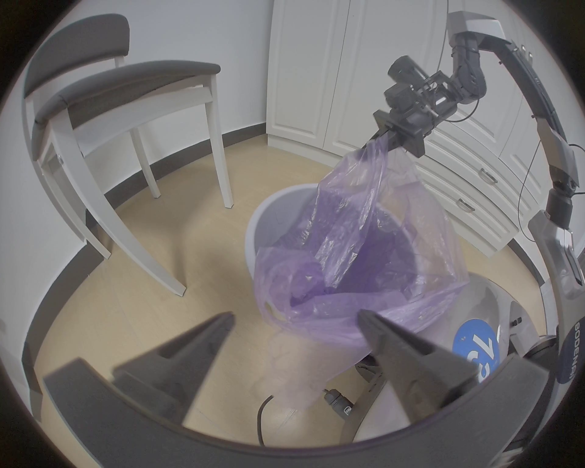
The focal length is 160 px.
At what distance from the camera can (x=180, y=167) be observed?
71.4 cm

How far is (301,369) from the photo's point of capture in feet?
0.860

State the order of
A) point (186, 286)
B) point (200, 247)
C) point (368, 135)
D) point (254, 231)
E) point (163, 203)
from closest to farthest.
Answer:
point (254, 231) < point (186, 286) < point (200, 247) < point (163, 203) < point (368, 135)

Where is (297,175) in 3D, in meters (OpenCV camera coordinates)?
(0.027, -0.286, 0.735)

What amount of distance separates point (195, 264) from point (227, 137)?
2.897 ft

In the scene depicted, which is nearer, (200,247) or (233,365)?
(233,365)

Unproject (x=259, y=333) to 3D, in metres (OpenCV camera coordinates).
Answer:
(-0.071, 0.213, 0.304)

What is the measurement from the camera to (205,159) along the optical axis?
791mm

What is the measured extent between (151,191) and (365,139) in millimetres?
1004

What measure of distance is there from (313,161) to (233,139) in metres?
0.563

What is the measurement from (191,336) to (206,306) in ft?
1.073

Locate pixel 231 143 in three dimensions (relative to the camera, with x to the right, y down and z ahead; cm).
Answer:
(-40.9, -61.8, 93.3)

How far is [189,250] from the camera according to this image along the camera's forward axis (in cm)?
41.3

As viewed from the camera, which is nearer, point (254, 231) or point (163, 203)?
point (254, 231)

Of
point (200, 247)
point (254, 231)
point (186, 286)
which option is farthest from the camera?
point (200, 247)

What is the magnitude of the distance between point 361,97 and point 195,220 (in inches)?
33.15

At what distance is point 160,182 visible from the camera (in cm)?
62.6

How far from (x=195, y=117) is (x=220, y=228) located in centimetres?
68.5

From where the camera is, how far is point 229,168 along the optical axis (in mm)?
731

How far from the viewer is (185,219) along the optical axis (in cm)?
48.8

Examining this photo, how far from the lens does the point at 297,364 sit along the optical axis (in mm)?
269

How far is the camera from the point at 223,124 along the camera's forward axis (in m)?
0.804

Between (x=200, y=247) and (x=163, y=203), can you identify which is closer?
(x=200, y=247)
